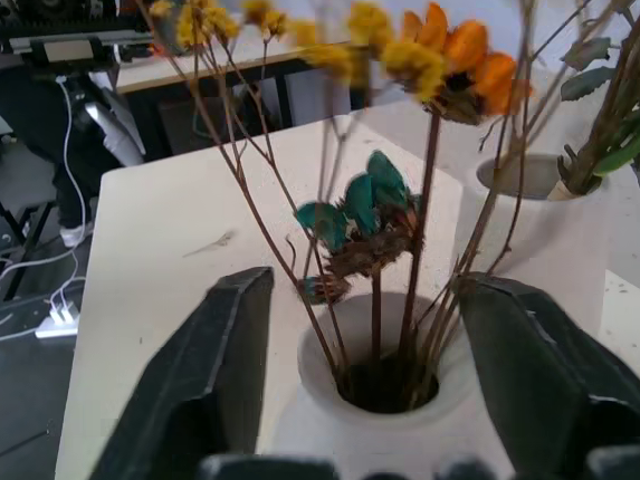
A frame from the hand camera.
closer to camera: the surface at [218, 357] or the surface at [412, 332]? Format: JSON
Answer: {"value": "surface at [218, 357]"}
Length of the straight line joining the surface at [264, 467] and the surface at [545, 338] (cm)? No need to be exact. Format: JSON
Answer: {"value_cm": 5}
In three-dimensional space, how far apart are the surface at [218, 357] and the surface at [412, 332] (cm)? No need to be exact. Format: JSON
Answer: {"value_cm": 11}
Using depth, how far is the surface at [490, 309] from the surface at [37, 322] (cm)? No need to be exact. Format: JSON
Answer: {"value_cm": 148}
Estimate the camera's range to the surface at [490, 309]. Measure in cm. No need to be exact. Format: JSON
Answer: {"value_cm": 9}
Tell me if the surface at [37, 322] is farther away than the surface at [264, 467]. Format: JSON
Answer: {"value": true}
